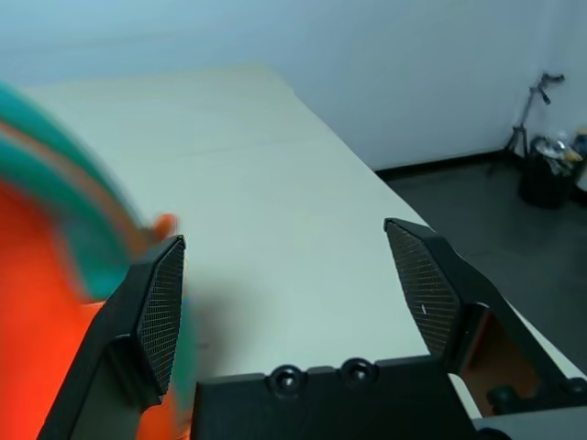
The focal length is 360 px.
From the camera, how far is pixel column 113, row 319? Roughly 8.7 cm.
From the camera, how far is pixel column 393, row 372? Roughly 6.6 cm.
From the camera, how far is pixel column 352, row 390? Roughly 6.4 cm.
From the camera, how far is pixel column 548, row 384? Roughly 6.7 cm.
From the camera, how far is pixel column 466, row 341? Roughly 9.2 cm.
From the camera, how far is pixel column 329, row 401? Roughly 6.2 cm.
